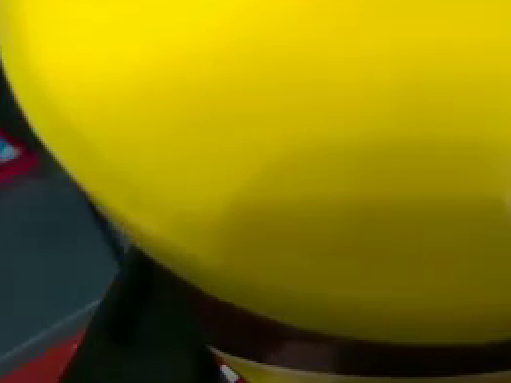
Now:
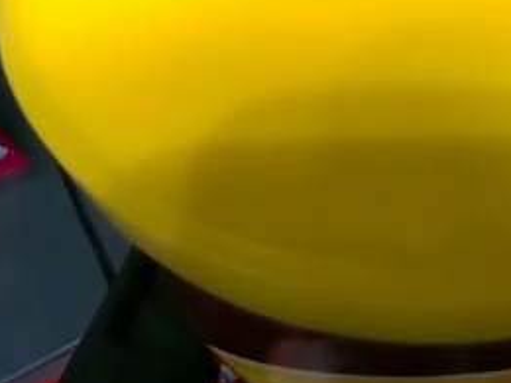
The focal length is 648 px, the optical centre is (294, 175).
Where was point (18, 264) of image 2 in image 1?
[32, 248]
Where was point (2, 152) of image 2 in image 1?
[14, 153]
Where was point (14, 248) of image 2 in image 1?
[28, 235]
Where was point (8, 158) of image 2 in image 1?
[20, 158]
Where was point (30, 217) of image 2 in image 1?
[42, 207]
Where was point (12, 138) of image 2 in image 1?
[23, 142]
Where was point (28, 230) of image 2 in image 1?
[40, 219]
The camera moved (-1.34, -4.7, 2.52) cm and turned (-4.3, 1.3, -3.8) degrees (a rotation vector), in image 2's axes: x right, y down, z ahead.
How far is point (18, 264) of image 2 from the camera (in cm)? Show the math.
Match in image 1: (32, 248)
Lens distortion: small
With the camera's turn undone = (32, 248) rotated by (4.3, -1.3, 3.8) degrees = (13, 182)
Shift in y = 182 - 264 = -82 px
Pixels from centre = 182 - 175 = 7 px
Depth = (focal length * move down - pixels from centre * move ahead) / shift = (648 * (-4.7) - 7 * 2.52) / (-82) = (-3045.6 - 17.64) / (-82) = -3063.24 / (-82) = 37.4 cm
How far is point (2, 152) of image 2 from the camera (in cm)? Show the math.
Match in image 1: (14, 153)
Lens distortion: small
With the camera's turn undone = (14, 153) rotated by (4.3, -1.3, 3.8) degrees = (-2, 84)
Shift in y = 84 - 152 = -68 px
Pixels from centre = 84 - 175 = -91 px
Depth = (focal length * move down - pixels from centre * move ahead) / shift = (648 * (-4.7) - (-91) * 2.52) / (-68) = (-3045.6 - (-229.32)) / (-68) = -2816.28 / (-68) = 41.4 cm
